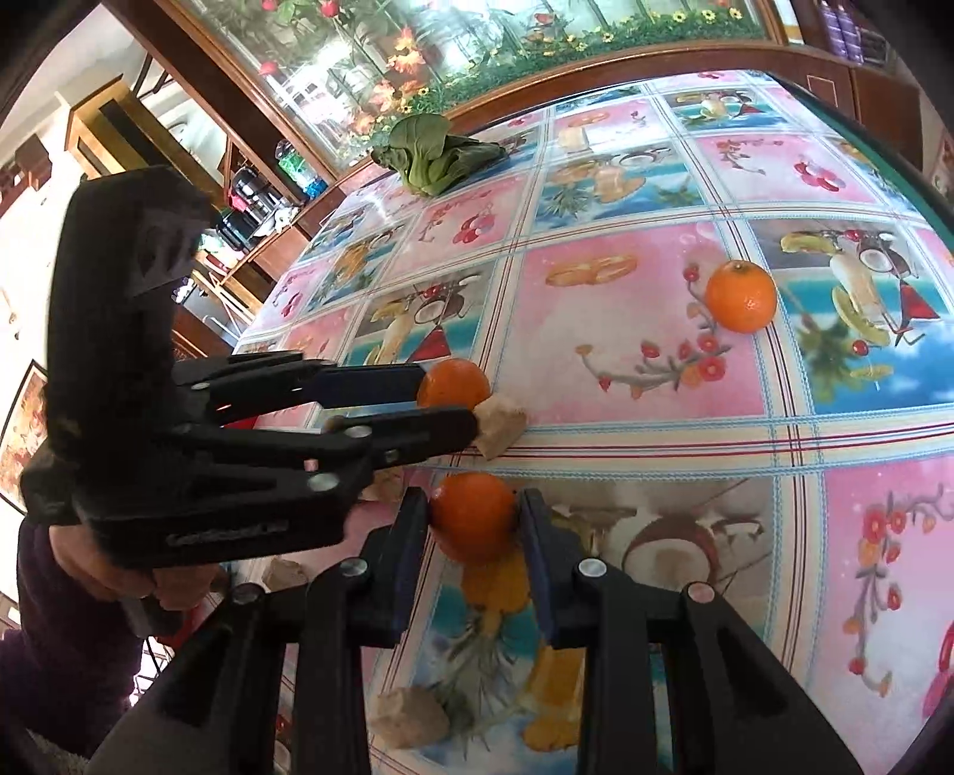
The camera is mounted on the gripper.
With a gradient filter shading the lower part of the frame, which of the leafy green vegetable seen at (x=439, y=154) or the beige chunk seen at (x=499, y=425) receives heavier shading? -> the beige chunk
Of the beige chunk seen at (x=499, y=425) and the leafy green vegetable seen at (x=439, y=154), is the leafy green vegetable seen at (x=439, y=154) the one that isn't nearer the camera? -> yes
